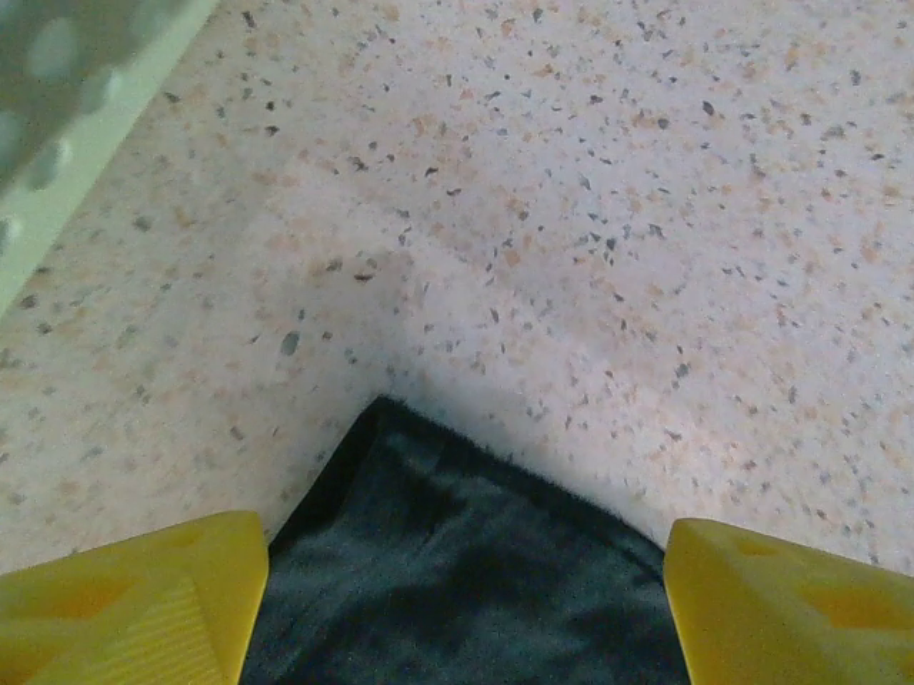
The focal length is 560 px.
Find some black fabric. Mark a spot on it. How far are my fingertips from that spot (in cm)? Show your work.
Where the fingertips would meet: at (464, 545), depth ≈ 9.3 cm
Black fabric: at (430, 562), depth ≈ 12.8 cm
Forward = object depth − fingertip depth = 12.8 − 9.3 = 3.5 cm
Right of the fingertips ≈ -0.7 cm
Down from the fingertips ≈ 1.7 cm
Straight-line distance = √(forward² + right² + down²) = √(3.5² + (-0.7)² + 1.7²) = 4.0 cm
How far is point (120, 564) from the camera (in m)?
0.072
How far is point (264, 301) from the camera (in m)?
0.119
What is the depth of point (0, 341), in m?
0.110
